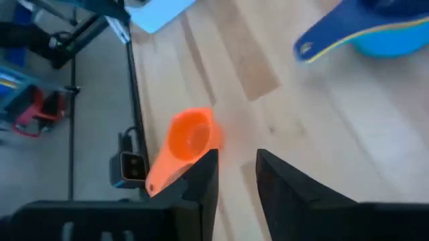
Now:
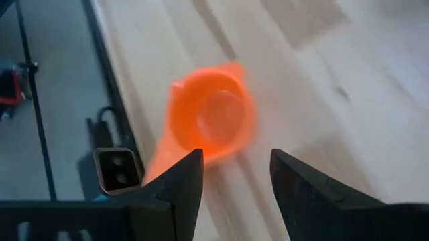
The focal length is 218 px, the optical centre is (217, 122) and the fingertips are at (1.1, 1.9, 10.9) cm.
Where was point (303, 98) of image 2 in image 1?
[251, 131]
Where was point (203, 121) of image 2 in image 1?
[190, 141]
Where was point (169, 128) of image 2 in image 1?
[167, 143]
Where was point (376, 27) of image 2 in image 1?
[296, 91]
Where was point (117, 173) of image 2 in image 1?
[132, 169]
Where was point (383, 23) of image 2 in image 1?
[300, 89]
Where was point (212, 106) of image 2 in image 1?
[196, 132]
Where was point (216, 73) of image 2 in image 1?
[199, 112]
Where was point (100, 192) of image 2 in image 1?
[119, 179]
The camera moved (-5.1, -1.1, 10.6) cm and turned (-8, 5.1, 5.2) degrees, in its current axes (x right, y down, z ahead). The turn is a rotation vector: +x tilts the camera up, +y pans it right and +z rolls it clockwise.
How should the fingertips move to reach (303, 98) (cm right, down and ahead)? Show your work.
Match in image 1: (251, 131)
Lens distortion: small
Corrected for the turn = (251, 131) rotated by (8, -5.1, -5.2) degrees = (231, 98)
Shift in x = 231 − 303 = -72 px
Pixels from centre = 231 − 217 = 14 px
Depth = (focal length × move right − pixels from centre × move ahead) / shift = (218 × (-5.1) − 14 × 10.6) / (-72) = (-1111.8 − 148.4) / (-72) = -1260.2 / (-72) = 17.5 cm
Right of the camera = (x − centre x) × depth / focal length = (303 − 217) × 17.5 / 218 = 6.9 cm
Down from the camera = (y − centre y) × depth / focal length = (98 − 122) × 17.5 / 218 = -1.9 cm
From the fingertips = (right, down, depth) − fingertips = (6.9, -1.9, 17.5) − (1.1, 1.9, 10.9) = (5.8, -3.8, 6.6) cm
Would closing now pinch that exact spot? no
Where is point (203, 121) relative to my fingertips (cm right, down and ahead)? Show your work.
Match in image 1: (190, 141)
Lens distortion: small
Corrected for the turn = (190, 141) rotated by (8, -5.1, -5.2) degrees = (171, 114)
Shift in x = 171 − 203 = -32 px
Pixels from centre = 171 − 217 = -46 px
Depth = (focal length × move right − pixels from centre × move ahead) / shift = (218 × (-5.1) − (-46) × 10.6) / (-32) = (-1111.8 − (-487.6)) / (-32) = -624.2 / (-32) = 19.5 cm
Right of the camera = (x − centre x) × depth / focal length = (203 − 217) × 19.5 / 218 = -1.3 cm
Down from the camera = (y − centre y) × depth / focal length = (121 − 122) × 19.5 / 218 = -0.1 cm
From the fingertips = (right, down, depth) − fingertips = (-1.3, -0.1, 19.5) − (1.1, 1.9, 10.9) = (-2.4, -2.0, 8.6) cm
Would closing now pinch that exact spot? no
